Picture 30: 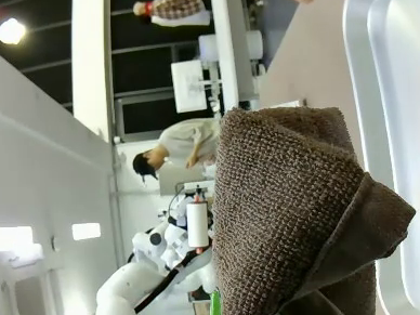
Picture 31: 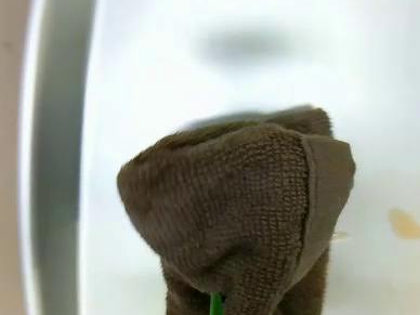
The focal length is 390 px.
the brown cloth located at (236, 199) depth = 0.4 feet.
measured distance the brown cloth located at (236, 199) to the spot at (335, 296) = 0.3 feet.
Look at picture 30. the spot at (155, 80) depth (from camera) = 20.5 feet.
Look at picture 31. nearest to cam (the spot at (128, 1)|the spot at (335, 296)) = The spot at (128, 1).
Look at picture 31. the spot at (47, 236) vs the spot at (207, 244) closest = The spot at (207, 244).
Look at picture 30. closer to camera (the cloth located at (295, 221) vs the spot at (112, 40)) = The cloth located at (295, 221).
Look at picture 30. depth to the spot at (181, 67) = 18.0 feet.
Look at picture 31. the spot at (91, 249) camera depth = 0.5 feet.
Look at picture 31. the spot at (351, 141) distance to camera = 0.5 feet.
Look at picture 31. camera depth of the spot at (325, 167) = 0.4 feet.
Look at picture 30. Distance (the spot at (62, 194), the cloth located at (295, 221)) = 14.0 feet.
